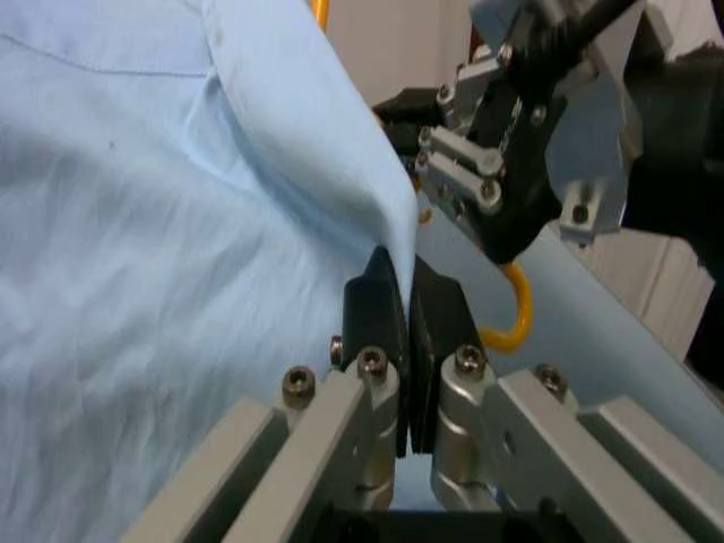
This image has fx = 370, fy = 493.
In this image, the depth of the point at (583,381) is roughly 55.6cm.
